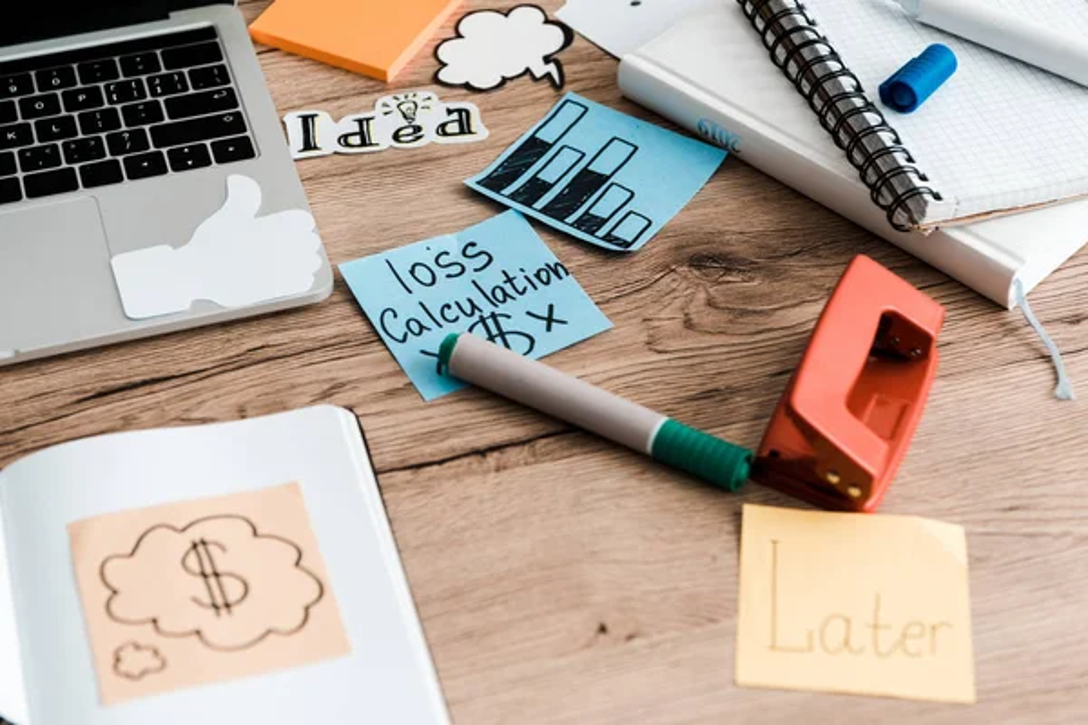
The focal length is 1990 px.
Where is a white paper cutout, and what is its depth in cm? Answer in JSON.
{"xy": [223, 260], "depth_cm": 74.9}
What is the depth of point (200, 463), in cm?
68.9
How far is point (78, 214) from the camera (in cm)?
76.2
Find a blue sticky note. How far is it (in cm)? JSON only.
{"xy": [474, 296], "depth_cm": 75.0}
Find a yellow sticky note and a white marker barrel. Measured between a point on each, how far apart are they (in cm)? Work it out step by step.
Yellow sticky note: at (854, 606), depth ≈ 66.1 cm
White marker barrel: at (595, 410), depth ≈ 70.2 cm
Offset across the image ≈ 10.7 cm
Depth offset = 70.2 - 66.1 = 4.1 cm
Total distance = √(offset across the image² + depth offset²) = √(10.7² + 4.1²) = 11.5 cm
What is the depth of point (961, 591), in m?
0.668
